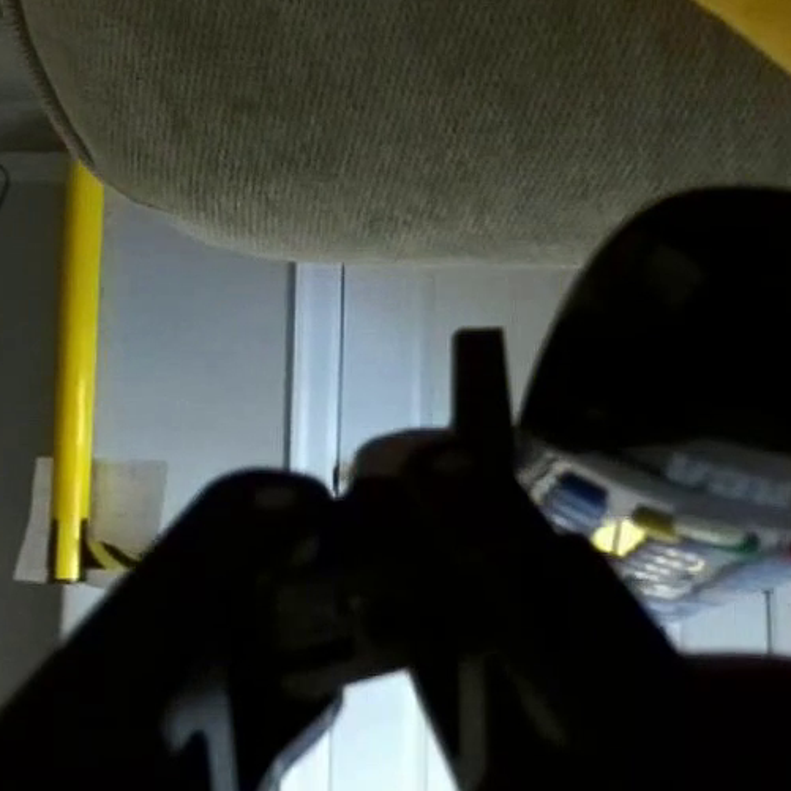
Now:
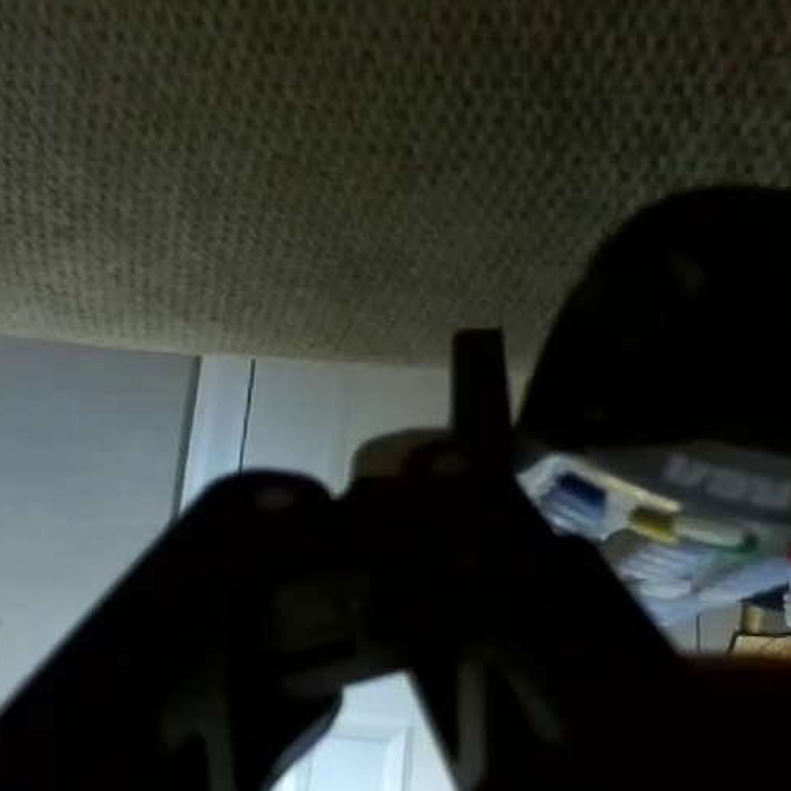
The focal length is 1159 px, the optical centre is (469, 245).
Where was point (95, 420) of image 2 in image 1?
[213, 290]
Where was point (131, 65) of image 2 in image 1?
[444, 150]
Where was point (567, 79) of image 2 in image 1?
[647, 145]
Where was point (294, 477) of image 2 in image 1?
on the gripper
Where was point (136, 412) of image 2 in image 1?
[248, 281]
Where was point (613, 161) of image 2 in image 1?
[669, 176]
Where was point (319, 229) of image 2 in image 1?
[524, 210]
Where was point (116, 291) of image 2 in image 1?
[410, 241]
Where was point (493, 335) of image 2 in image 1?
on the gripper
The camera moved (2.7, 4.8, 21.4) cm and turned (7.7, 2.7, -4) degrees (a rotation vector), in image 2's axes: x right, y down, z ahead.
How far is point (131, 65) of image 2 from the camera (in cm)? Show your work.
Match in image 1: (444, 150)
Lens distortion: small
Without the rotation = (444, 150) rotated by (-7.7, -2.7, 4) degrees = (391, 302)
Disparity in x = 391 - 131 = 260 px
Pixels from centre = 391 - 469 = -78 px
Depth = (focal length * move right - pixels from centre * move ahead) / disparity = (1159 * 2.7 - (-78) * 21.4) / 260 = (3129.3 - (-1669.2)) / 260 = 4798.5 / 260 = 18.5 cm
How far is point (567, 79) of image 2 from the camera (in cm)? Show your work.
Match in image 1: (647, 145)
Lens distortion: small
Without the rotation = (647, 145) rotated by (-7.7, -2.7, 4) degrees = (592, 312)
Disparity in y = 312 - 79 = 233 px
Pixels from centre = 312 - 245 = 67 px
Depth = (focal length * move down - pixels from centre * move ahead) / disparity = (1159 * 4.8 - 67 * 21.4) / 233 = (5563.2 - 1433.8) / 233 = 4129.4 / 233 = 17.7 cm
